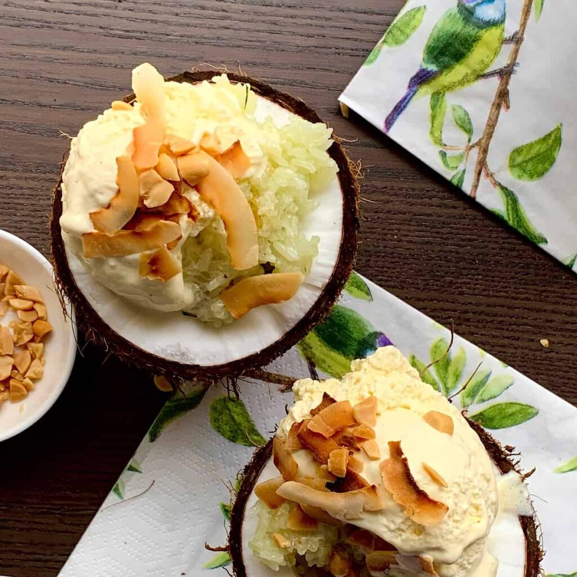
> how long the curled coconut chip @ x=129, y=240 is?
[a] 33 millimetres
[b] 69 millimetres
[c] 16 millimetres
a
> how long the toasted coconut flake @ x=232, y=214 is?
[a] 73 millimetres
[b] 46 millimetres
[c] 181 millimetres
[d] 115 millimetres
b
> Tell me the width of the dessert in coconut half @ x=204, y=222 in the real world.
[a] 62 millimetres
[b] 113 millimetres
b
> Find the depth of the dessert in coconut half @ x=204, y=222.
[a] 377 millimetres
[b] 1761 millimetres
[c] 3805 millimetres
[d] 815 millimetres
a
